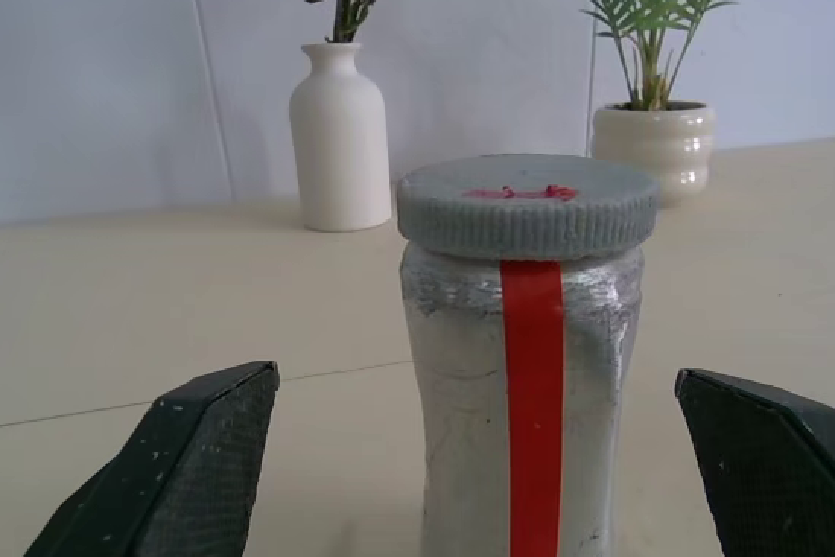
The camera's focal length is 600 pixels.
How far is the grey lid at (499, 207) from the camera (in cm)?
10.2
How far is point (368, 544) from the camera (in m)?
0.177
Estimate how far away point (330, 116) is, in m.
0.464
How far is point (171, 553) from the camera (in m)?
0.062
